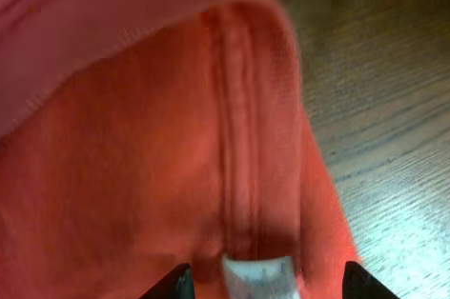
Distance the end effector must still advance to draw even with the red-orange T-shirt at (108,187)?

around 4.0 centimetres

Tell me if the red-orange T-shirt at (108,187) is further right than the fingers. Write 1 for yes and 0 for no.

0

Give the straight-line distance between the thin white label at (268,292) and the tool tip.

around 4.8 centimetres

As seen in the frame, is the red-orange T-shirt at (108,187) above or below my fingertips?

above

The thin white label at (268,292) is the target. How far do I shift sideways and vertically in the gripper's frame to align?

left by 0.1 centimetres, down by 3.8 centimetres

